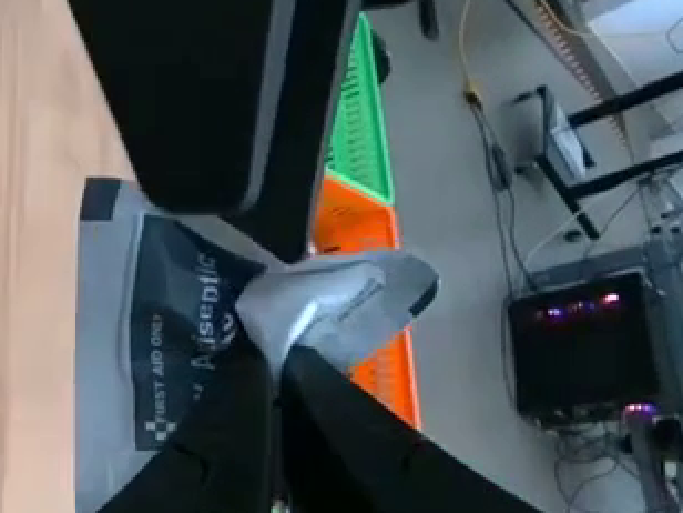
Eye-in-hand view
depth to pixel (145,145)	7.3 cm
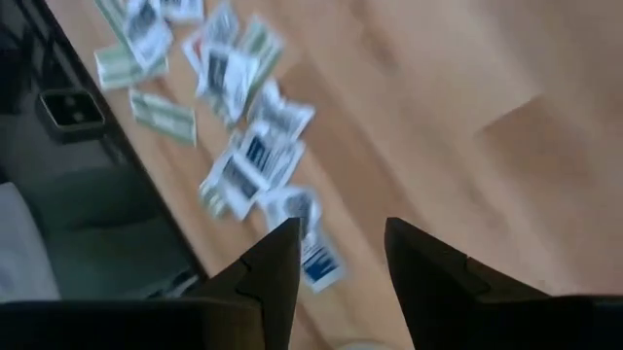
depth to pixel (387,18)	17.8 cm
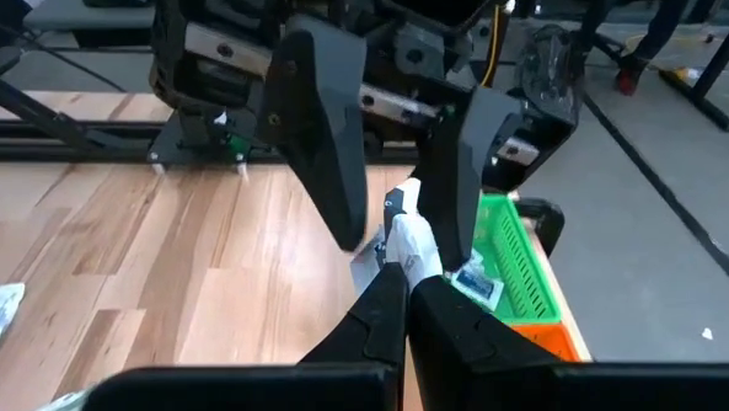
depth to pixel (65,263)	40.6 cm
